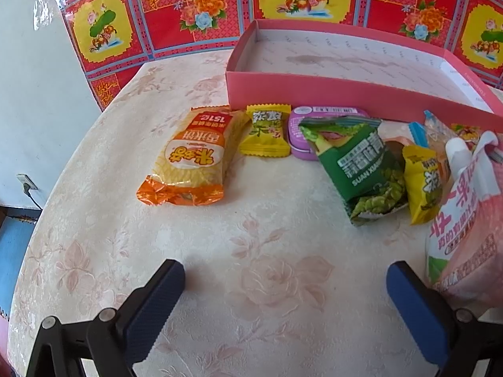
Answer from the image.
If the left and right halves of the photo were swapped, would the green packet near column 366, row 174 end up in the right half? No.
If the photo is rotated 180 degrees, on which side of the green packet near column 366, row 174 does the orange packet near column 189, row 168 appear, right or left? Right.
Which side of the orange packet near column 189, row 168, left or right as the camera sees it, would you poke so that it slides closer to the purple pack? Left.
